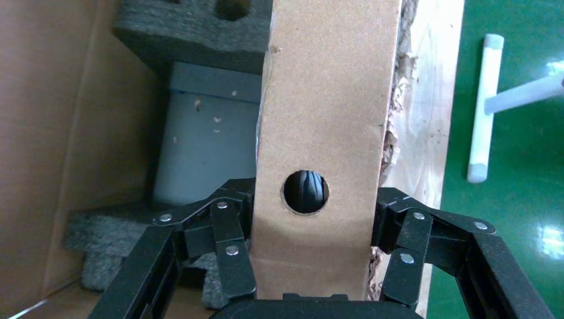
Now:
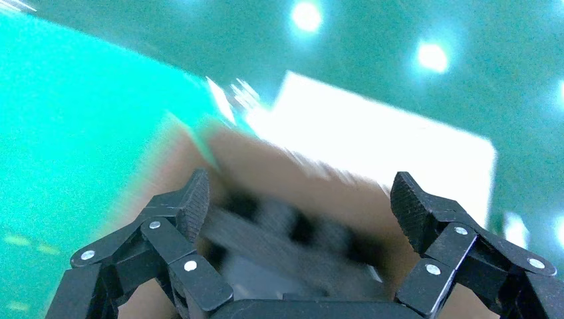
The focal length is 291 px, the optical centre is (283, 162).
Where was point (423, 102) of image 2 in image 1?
out of view
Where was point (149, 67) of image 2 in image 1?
out of view
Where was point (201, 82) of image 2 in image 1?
out of view
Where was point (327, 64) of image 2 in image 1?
out of view
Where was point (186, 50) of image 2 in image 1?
out of view
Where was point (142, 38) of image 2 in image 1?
out of view
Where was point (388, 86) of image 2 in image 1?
out of view
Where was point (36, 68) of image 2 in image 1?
out of view
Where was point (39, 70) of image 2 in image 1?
out of view
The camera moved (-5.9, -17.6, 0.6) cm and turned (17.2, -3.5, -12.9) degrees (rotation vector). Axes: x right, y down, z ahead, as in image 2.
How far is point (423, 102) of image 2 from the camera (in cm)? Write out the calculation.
In image 1: out of view, so can't triangulate
Depth ≈ 46.9 cm
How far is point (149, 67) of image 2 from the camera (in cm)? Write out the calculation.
In image 1: out of view, so can't triangulate
Depth ≈ 49.5 cm
